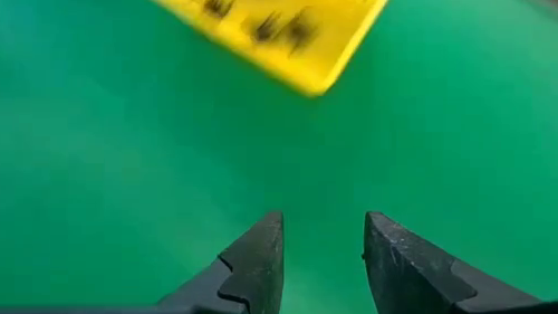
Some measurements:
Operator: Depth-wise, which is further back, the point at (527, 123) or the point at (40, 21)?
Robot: the point at (40, 21)
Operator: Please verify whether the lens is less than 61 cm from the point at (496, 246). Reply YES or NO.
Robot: YES
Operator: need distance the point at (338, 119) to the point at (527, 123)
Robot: 14.9 cm
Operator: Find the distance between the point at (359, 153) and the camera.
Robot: 28.3 cm
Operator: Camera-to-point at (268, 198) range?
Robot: 28.3 cm
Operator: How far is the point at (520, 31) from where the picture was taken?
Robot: 28.9 cm
